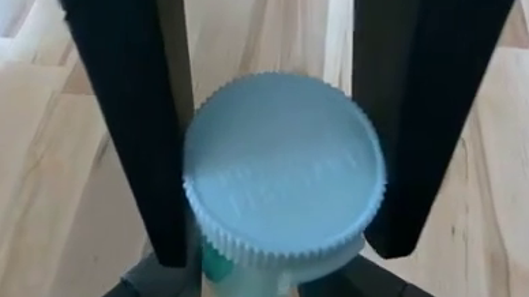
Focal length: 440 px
[request] Is the gap between the fingertips and the white ribbed cap smaller than 8 cm? True or false?
[reply] True
